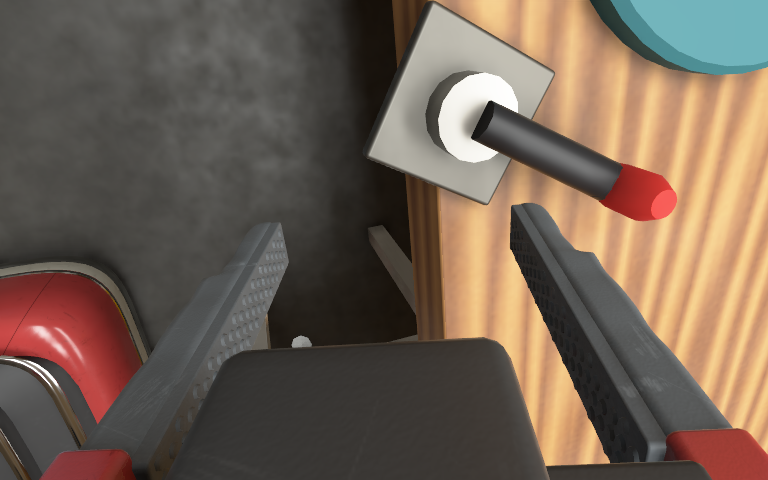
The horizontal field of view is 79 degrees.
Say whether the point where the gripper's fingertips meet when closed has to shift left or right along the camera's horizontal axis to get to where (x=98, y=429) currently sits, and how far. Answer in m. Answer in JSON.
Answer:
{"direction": "left", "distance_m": 0.057}

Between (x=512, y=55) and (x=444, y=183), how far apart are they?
58 millimetres

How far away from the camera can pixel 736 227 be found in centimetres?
27.6

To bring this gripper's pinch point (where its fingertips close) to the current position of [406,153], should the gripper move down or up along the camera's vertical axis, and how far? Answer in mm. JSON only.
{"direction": "up", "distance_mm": 34}

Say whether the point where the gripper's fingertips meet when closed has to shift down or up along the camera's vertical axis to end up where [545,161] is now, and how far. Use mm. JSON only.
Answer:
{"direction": "up", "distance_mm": 29}

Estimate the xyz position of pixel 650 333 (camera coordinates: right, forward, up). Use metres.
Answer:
(0.054, 0.096, -0.019)

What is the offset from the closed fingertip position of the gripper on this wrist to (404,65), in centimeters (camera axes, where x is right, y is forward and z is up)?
(0.4, 1.1, 6.5)

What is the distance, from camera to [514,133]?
17.6 cm

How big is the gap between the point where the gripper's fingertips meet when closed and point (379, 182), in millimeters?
875

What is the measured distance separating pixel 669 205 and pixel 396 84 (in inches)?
4.57

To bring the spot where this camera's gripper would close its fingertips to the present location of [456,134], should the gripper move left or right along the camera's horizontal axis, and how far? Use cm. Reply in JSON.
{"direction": "right", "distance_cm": 2.4}

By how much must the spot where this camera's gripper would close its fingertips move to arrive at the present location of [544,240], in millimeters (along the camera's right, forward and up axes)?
(42, -33, -2)

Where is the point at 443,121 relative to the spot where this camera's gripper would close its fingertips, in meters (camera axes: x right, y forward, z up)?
(0.018, 0.009, 0.043)

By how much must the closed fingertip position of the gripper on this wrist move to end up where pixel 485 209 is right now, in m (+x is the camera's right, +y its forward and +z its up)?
(0.044, 0.055, 0.012)

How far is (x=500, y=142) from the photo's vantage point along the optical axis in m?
0.178

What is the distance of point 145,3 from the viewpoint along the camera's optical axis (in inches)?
31.26

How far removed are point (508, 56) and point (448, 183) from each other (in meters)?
0.056

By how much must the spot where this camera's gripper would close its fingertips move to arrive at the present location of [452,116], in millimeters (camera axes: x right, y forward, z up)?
(22, 9, 45)

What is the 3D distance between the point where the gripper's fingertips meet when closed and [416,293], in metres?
0.122

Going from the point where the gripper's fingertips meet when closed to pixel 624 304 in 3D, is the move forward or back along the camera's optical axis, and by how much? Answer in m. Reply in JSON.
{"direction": "back", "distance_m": 0.064}
